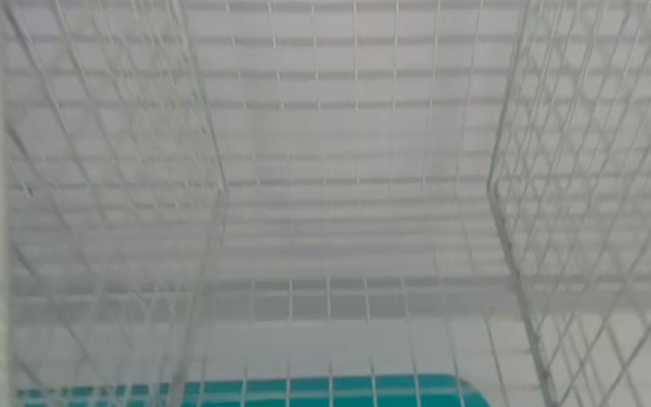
Range to the spot at pixel 303,131? I need it in centimetres. Format: JSON
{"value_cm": 25.4}
How far back from the lens is the spot at pixel 320,40? I need it in centimetres. Format: JSON
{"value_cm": 23.2}
Quick one: depth of the spot at pixel 415,68? I need it in centimetres. Format: JSON
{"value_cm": 23.7}
What is the depth value of the spot at pixel 381,181? I need it in centimetres. Format: JSON
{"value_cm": 26.8}
Is distance camera to the spot at pixel 273,40 smaller than 53 centimeters? Format: JSON
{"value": true}
Is the spot at pixel 466,25 at less than 10 centimeters from the camera? Format: JSON
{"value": false}
what is distance of the spot at pixel 467,138 to the camera
I need it in centimetres. Format: JSON
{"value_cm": 25.2}
